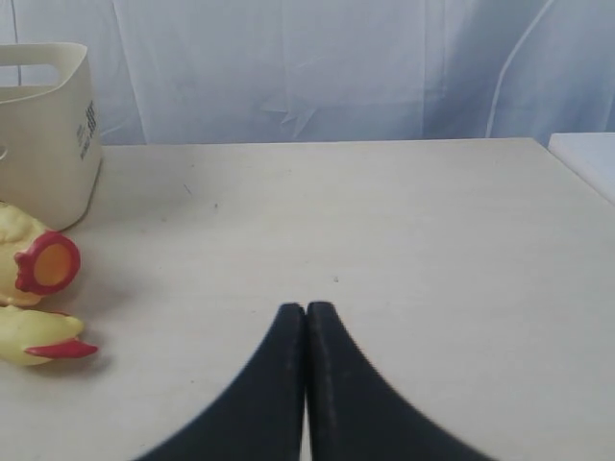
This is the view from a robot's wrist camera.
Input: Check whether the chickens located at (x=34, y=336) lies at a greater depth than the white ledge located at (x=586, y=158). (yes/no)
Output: No
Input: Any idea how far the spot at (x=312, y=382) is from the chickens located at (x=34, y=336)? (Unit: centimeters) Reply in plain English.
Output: roughly 30.6 centimetres
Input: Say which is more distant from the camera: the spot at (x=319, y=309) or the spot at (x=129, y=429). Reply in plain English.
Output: It would be the spot at (x=129, y=429).
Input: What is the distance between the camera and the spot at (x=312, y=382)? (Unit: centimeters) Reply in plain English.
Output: Close to 9.1 centimetres.
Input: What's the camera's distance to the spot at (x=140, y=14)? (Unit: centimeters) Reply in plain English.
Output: Estimated at 70.5 centimetres.
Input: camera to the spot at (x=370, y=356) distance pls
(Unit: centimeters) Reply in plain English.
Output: Somewhere near 34.7 centimetres.
